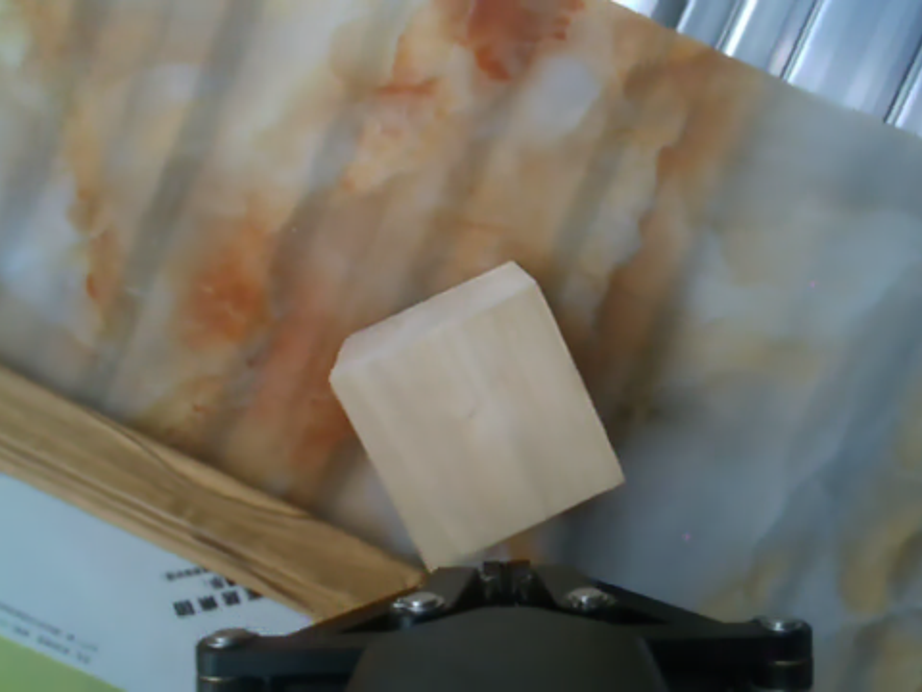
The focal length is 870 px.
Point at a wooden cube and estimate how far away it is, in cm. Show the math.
Position in the image: (458, 383)
Edge pixels: (375, 462), (574, 367)
Size in the image = √((574 − 375)² + (462 − 367)²) = 221 px
Physical size ≈ 5.8 cm
Depth = focal length × physical size / size in the image = 870 × 5.8 / 221 = 22.8 cm
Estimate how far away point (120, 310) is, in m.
0.27
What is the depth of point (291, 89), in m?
0.27
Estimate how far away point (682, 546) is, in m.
0.30
